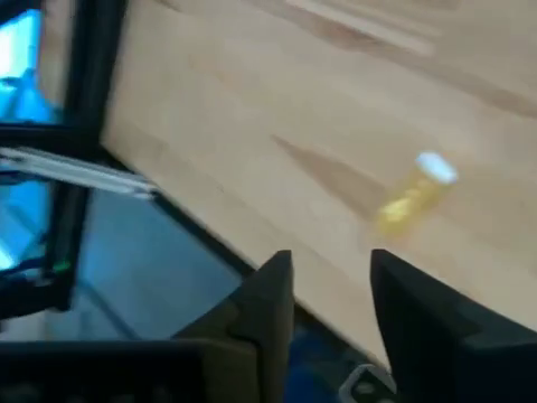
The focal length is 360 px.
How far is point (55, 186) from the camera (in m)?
0.49
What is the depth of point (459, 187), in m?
0.25
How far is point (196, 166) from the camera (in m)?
0.38
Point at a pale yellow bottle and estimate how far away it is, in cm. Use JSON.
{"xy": [433, 175], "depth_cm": 25.5}
